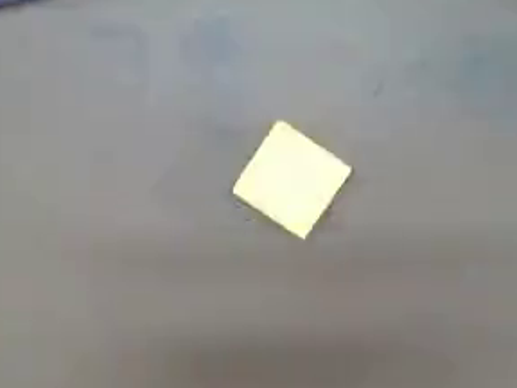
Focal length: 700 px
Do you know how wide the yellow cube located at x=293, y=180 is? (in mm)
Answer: 64 mm.
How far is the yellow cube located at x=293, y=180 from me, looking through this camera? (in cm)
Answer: 48.5 cm.
